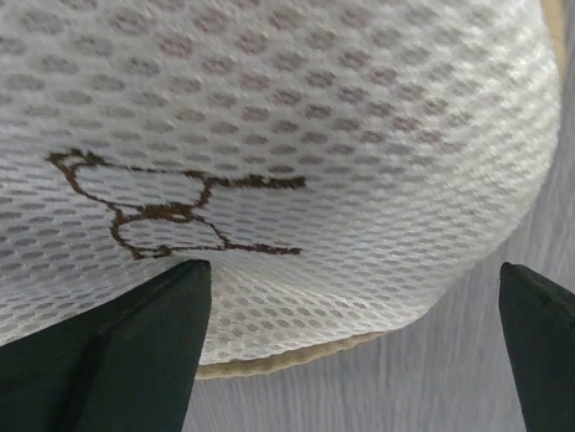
Is it pixel x=316, y=418 or pixel x=100, y=287 that's farther from the camera?
Pixel x=316, y=418

Say the depth of pixel x=420, y=381. Write numbers in words.
Twenty-three centimetres

Depth comparison between pixel x=480, y=155 and pixel x=340, y=334: which is farther?
Pixel x=340, y=334

Calculate the distance from pixel x=340, y=334 to pixel x=355, y=247. Write numbers in words.
Five centimetres

How far is pixel x=161, y=271 from where the picture was taken? Write numbers in words.
Fourteen centimetres

Estimate the distance between the camera and pixel x=355, y=247. Write numbers in words.
Thirteen centimetres

Next, the distance between pixel x=480, y=155 and pixel x=161, y=271. Write numbers in words.
Eight centimetres

